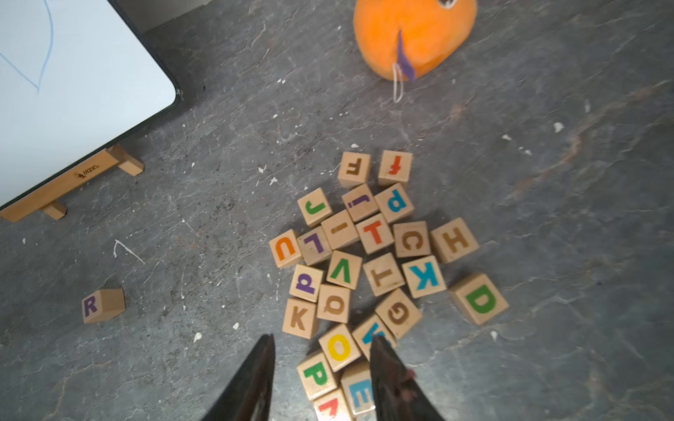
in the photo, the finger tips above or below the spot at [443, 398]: Above
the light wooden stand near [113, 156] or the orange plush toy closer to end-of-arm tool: The orange plush toy
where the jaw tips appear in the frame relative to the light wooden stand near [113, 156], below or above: Below
